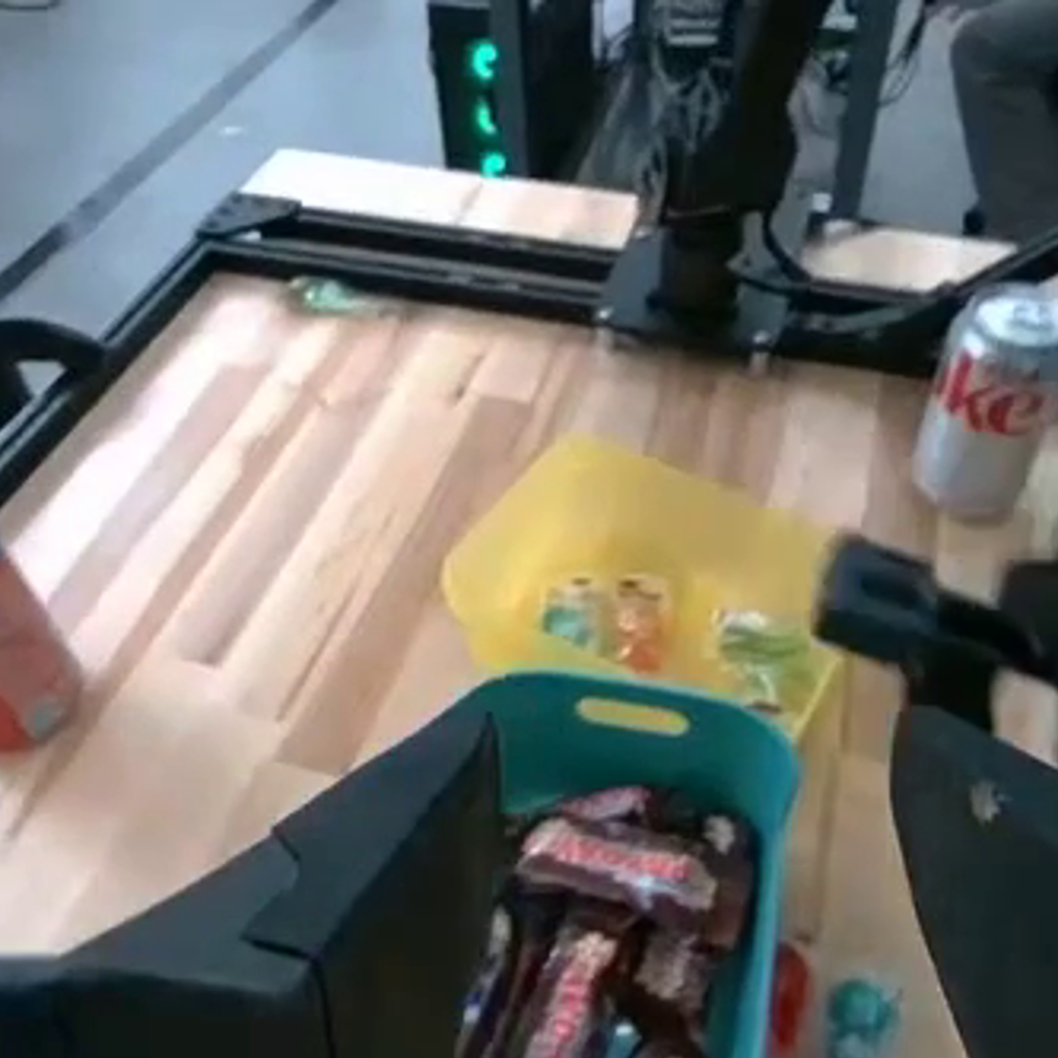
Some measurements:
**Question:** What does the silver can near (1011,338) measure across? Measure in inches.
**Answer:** 2.5 in.

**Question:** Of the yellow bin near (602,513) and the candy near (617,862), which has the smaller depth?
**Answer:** The candy.

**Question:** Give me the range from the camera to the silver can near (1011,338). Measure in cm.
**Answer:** 51.8 cm.

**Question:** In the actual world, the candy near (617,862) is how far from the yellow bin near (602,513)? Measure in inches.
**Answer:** 8.5 in.

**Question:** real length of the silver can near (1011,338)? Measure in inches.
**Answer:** 5.2 in.

